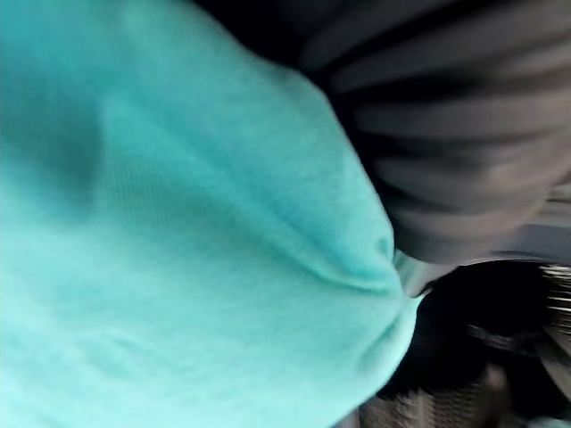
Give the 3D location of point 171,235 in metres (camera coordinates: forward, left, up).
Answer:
(0.067, 0.029, -0.001)

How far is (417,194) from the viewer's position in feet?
0.266

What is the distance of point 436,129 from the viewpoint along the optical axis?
0.063 metres

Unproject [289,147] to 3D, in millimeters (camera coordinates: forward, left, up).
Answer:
(67, 1, 20)

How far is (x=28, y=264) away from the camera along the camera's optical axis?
0.064 metres

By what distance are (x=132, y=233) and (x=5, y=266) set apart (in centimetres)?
3.0

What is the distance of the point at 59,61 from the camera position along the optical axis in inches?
2.10

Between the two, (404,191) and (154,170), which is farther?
(404,191)

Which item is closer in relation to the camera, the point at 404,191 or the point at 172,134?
the point at 172,134

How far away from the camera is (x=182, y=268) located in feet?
0.224

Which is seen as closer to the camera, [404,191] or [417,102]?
[417,102]

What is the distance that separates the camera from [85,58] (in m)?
0.054

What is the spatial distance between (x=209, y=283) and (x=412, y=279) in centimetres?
6.3

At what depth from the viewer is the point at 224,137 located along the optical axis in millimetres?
65

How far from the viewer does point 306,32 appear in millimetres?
60

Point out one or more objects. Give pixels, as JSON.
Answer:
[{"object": "teal cloth", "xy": [179, 232]}]

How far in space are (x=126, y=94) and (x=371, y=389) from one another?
11.0 cm
